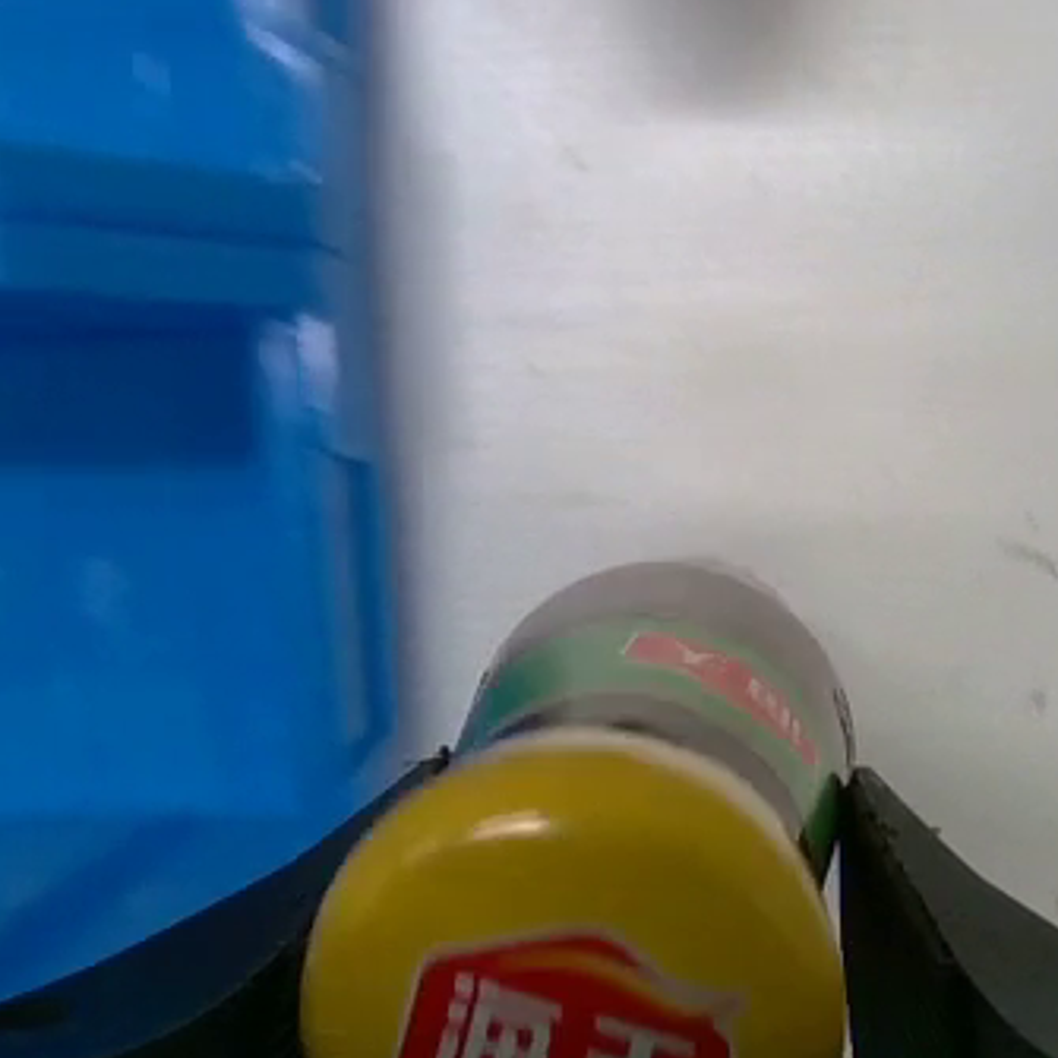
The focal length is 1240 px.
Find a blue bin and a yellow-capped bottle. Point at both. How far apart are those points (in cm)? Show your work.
Blue bin: pixel (45, 607), depth ≈ 31.9 cm
Yellow-capped bottle: pixel (570, 983), depth ≈ 8.5 cm
Difference in the image plane ≈ 16.5 cm
Depth difference = 31.9 - 8.5 = 23.4 cm
Total distance = √(difference in the image plane² + depth difference²) = √(16.5² + 23.4²) = 28.6 cm
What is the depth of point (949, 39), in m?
0.29
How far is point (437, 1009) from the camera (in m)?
0.09
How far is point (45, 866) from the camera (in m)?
0.30
